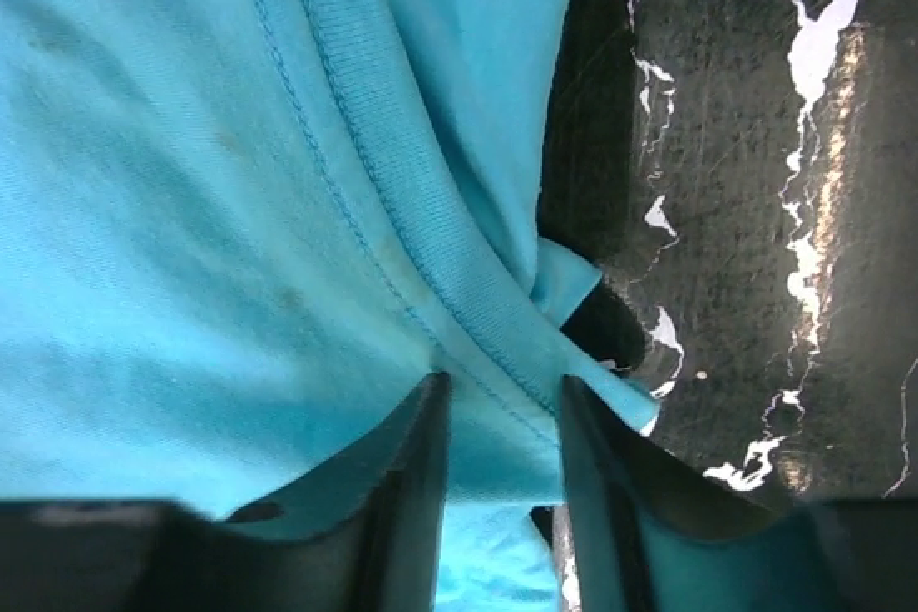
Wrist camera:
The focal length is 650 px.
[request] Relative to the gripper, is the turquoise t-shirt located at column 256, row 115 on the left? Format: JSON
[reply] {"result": true}
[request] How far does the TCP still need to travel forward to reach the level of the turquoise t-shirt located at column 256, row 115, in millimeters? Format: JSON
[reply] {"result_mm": 16}
